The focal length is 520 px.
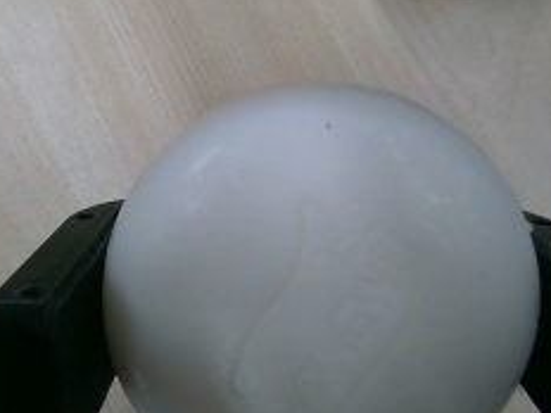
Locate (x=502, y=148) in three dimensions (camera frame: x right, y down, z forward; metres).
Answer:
(0.068, -0.018, 0.158)

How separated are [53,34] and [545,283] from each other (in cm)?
14.6

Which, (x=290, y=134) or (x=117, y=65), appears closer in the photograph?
(x=290, y=134)

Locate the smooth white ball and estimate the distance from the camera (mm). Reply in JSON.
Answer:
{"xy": [321, 276], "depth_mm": 69}

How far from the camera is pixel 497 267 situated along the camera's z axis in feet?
0.239

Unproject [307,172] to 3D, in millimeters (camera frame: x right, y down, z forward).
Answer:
(4, -5, 68)

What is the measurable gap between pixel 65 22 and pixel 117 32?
16 mm

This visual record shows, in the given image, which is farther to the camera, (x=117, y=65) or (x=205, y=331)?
(x=117, y=65)

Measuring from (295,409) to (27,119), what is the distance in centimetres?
12.8

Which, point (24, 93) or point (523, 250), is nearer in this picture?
point (523, 250)

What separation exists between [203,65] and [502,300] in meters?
0.112

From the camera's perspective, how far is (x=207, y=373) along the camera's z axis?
7.1cm

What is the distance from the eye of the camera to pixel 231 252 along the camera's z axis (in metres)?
0.069

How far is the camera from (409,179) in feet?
0.229

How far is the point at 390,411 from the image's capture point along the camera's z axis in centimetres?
7.1

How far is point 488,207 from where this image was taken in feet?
0.241

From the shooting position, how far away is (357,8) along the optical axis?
0.154 meters

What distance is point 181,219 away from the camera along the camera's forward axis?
0.070 meters
